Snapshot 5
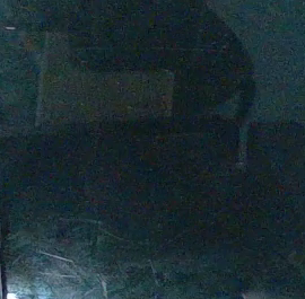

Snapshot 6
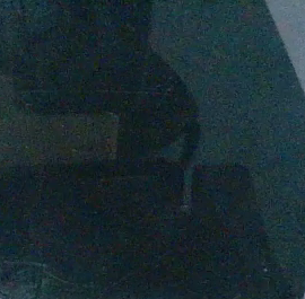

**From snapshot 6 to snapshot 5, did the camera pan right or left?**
left

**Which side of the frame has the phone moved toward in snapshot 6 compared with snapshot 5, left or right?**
left

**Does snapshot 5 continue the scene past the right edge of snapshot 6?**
no

